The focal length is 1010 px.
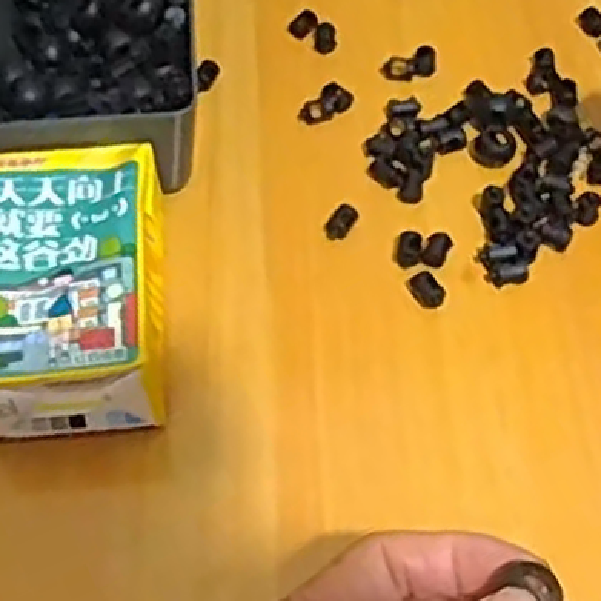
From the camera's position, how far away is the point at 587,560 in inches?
13.35

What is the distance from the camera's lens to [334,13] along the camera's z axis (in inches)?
19.88

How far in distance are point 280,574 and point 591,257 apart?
0.182m

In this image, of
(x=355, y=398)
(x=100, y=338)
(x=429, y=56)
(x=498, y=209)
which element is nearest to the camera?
(x=100, y=338)

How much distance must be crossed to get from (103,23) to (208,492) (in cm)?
21.6

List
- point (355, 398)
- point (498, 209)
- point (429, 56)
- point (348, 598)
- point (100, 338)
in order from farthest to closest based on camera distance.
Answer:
point (429, 56)
point (498, 209)
point (355, 398)
point (100, 338)
point (348, 598)

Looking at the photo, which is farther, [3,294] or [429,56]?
[429,56]

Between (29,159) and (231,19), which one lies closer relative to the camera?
(29,159)

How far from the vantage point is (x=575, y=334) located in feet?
1.282

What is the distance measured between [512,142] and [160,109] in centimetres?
15.4

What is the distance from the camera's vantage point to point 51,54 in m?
0.447

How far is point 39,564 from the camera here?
0.332 metres

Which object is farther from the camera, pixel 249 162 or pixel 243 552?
pixel 249 162

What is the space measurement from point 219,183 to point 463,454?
0.526ft

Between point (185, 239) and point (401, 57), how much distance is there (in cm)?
14.3

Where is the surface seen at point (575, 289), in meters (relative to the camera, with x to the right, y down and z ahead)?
(0.110, -0.004, 0.404)

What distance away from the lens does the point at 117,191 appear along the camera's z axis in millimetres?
381

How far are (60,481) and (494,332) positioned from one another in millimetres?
170

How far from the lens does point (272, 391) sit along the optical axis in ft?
1.237

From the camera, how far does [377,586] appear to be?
274mm

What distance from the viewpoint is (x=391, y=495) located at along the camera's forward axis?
13.85 inches

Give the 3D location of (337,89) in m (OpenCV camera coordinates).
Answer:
(0.017, -0.096, 0.463)

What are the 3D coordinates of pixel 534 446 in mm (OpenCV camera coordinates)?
(84, 52, 363)
